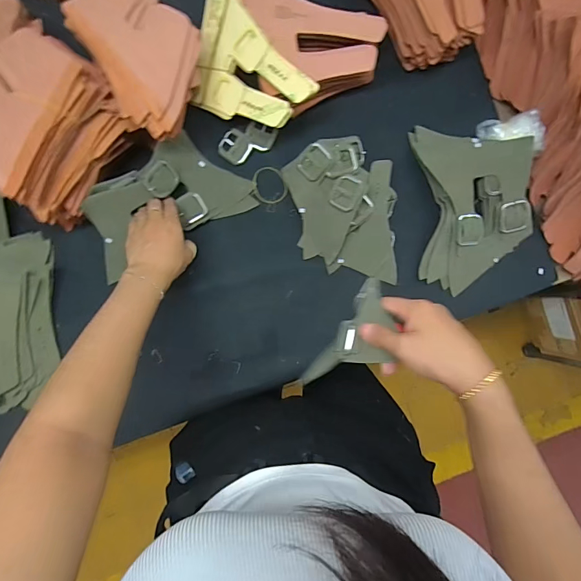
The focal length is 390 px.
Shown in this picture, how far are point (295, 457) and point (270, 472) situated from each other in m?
0.032

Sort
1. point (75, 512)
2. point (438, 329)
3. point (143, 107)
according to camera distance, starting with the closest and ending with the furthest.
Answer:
point (75, 512)
point (438, 329)
point (143, 107)

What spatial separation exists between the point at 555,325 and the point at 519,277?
0.708m

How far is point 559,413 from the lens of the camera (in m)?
1.381

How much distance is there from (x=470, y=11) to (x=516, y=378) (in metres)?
1.225

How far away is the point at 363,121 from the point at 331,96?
0.062m

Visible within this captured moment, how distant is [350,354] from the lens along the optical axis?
1.398ft

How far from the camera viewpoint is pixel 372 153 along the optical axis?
23.64 inches

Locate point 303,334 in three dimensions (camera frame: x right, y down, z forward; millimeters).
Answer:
(20, 67, 591)

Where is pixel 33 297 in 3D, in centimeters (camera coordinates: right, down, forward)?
(-35.1, 0.9, 52.9)

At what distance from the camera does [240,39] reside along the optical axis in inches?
20.50

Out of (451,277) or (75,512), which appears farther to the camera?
(451,277)

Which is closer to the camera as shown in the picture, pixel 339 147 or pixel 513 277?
pixel 339 147

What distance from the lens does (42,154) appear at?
439 mm

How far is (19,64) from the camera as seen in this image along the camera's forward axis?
0.434 metres

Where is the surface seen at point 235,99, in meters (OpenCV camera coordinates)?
(-0.077, -0.266, 0.537)

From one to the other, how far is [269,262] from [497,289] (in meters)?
0.365

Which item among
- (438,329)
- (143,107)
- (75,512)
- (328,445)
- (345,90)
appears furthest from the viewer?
(345,90)

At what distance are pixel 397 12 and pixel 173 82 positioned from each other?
334 mm

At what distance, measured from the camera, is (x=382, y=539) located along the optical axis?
8.83 inches

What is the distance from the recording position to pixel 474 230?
1.896 ft

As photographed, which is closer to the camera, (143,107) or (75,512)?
(75,512)

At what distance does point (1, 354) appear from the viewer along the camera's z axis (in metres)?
0.517
